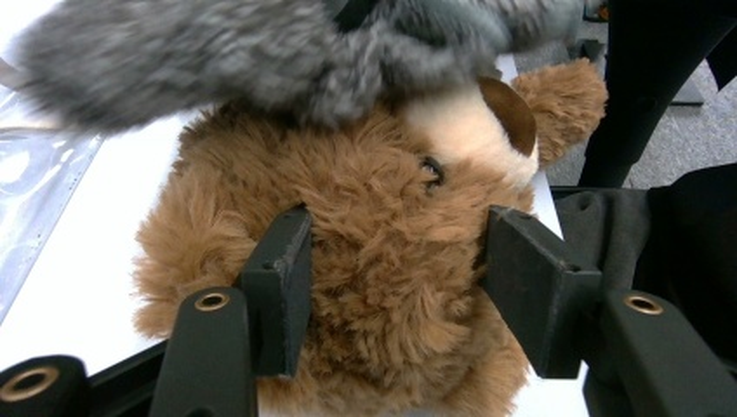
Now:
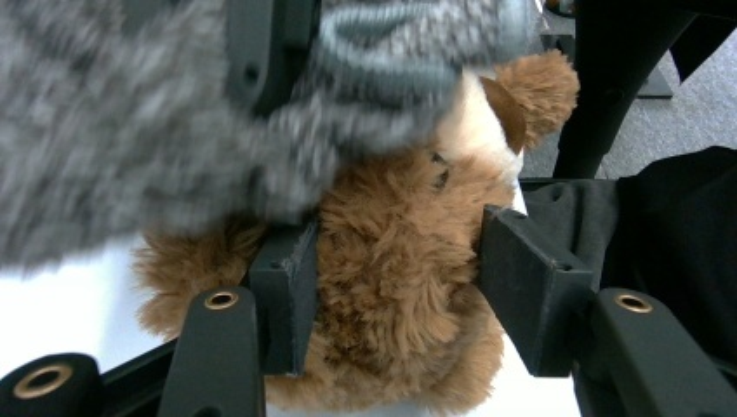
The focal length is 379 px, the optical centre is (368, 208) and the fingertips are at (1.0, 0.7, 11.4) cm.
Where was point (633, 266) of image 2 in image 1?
[666, 279]
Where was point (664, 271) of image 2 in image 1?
[700, 286]
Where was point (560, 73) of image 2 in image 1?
[590, 81]
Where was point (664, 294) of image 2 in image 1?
[698, 307]
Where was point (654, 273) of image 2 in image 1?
[689, 287]
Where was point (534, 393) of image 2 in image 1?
[558, 409]
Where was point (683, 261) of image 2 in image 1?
[722, 276]
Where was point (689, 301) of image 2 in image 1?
[728, 317]
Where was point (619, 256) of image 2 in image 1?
[651, 268]
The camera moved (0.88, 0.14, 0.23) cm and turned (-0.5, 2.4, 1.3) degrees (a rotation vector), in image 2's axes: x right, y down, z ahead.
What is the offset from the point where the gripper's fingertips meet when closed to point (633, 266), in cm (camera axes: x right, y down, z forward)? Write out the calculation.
Match in image 1: (666, 279)
Lens distortion: small
With the camera's turn undone = (666, 279) rotated by (0.5, -2.4, -1.3) degrees = (642, 267)
Shift in x = 642 - 633 = 9 px, too small to triangulate
Depth ≈ 27.3 cm
Right of the camera ≈ 19.3 cm
Down from the camera ≈ 4.2 cm
From the fingertips = (right, down, depth) - fingertips = (19.3, 4.2, 27.3) - (1.0, 0.7, 11.4) = (18.3, 3.5, 15.9) cm
Would closing now pinch that exact spot? no
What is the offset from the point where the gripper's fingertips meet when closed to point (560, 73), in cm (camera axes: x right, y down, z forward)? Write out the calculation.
Match in image 1: (590, 81)
Lens distortion: small
With the camera's turn undone = (590, 81) rotated by (0.5, -2.4, -1.3) degrees = (567, 76)
Shift in x = 567 - 560 = 7 px, too small to triangulate
Depth ≈ 17.7 cm
Right of the camera = (x - centre x) × depth / focal length = (560 - 368) × 17.7 / 379 = 9.0 cm
Down from the camera = (y - centre y) × depth / focal length = (73 - 208) × 17.7 / 379 = -6.3 cm
From the fingertips = (right, down, depth) - fingertips = (9.0, -6.3, 17.7) - (1.0, 0.7, 11.4) = (8.0, -7.0, 6.3) cm
Would closing now pinch that exact spot? no
